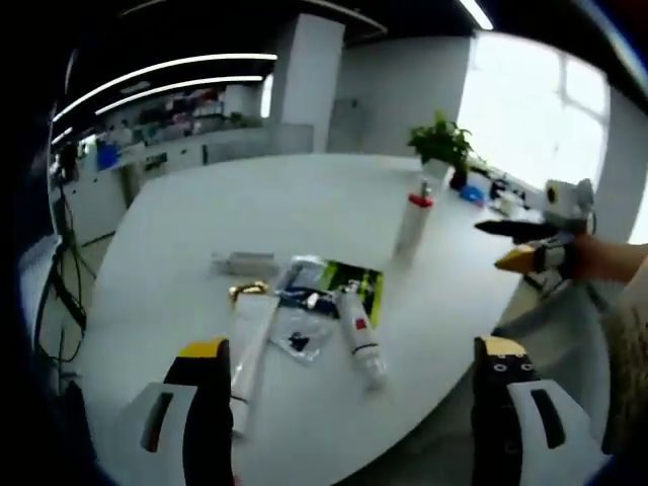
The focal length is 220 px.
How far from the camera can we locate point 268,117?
2.461 m

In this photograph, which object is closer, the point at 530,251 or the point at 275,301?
the point at 530,251

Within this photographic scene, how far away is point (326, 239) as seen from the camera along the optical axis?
1.421 feet

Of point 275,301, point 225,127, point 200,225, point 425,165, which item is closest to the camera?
point 275,301

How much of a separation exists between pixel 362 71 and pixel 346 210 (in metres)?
3.170

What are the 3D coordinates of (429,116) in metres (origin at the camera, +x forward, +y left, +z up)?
(2.088, -1.020, 1.593)

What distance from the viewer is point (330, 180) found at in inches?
29.90

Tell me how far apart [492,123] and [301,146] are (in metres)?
2.019

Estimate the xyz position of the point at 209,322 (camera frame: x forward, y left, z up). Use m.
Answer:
(0.232, 0.181, -0.097)

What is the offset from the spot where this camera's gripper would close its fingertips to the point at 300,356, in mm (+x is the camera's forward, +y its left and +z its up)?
(99, 49, -74)

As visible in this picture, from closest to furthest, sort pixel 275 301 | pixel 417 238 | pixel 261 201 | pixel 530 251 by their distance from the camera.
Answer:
pixel 530 251 → pixel 275 301 → pixel 417 238 → pixel 261 201

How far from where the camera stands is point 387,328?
0.275 m

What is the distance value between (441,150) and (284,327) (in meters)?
0.979

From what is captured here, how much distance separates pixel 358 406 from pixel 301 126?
206.5 centimetres

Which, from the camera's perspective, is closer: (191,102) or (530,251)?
(530,251)

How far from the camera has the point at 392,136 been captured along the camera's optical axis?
8.417 ft

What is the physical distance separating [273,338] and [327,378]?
80 millimetres

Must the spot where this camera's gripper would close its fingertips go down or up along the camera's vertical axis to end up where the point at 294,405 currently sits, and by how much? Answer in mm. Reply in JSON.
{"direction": "down", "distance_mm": 109}

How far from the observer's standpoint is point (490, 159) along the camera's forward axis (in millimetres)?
1770

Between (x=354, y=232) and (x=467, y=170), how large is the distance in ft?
2.693

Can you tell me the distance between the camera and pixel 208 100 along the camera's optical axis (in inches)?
129.68

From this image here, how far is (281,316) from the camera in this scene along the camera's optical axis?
265 millimetres

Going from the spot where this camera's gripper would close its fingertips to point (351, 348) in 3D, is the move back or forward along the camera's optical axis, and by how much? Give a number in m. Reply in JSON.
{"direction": "forward", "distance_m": 0.101}

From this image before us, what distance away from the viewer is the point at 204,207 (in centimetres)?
48.7

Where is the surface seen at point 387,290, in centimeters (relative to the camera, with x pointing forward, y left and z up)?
(33.7, -6.8, -6.5)

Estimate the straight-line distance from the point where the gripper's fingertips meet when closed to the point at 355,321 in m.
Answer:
0.123

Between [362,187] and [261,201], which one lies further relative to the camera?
[362,187]
